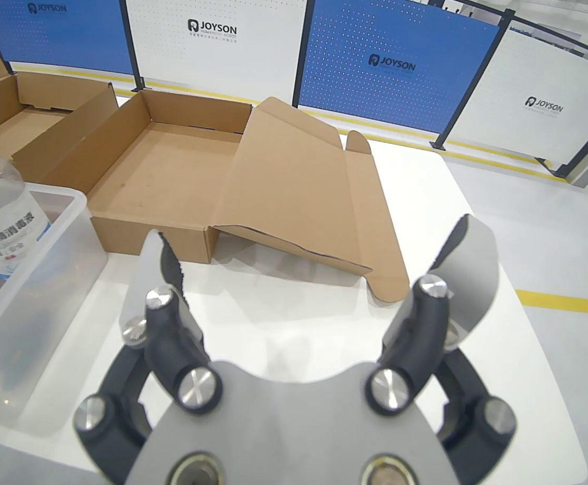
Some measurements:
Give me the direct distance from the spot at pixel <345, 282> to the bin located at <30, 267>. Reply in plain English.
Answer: approx 30.8 centimeters
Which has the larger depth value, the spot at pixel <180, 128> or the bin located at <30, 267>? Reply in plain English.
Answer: The spot at pixel <180, 128> is the more distant one.
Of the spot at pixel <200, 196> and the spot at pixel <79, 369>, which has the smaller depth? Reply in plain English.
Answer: The nearer one is the spot at pixel <79, 369>.
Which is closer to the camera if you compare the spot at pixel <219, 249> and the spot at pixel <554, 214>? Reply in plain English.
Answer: Pretty sure it's the spot at pixel <219, 249>.
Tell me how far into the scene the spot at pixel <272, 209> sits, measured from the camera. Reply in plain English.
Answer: I'd estimate 31.9 centimeters.
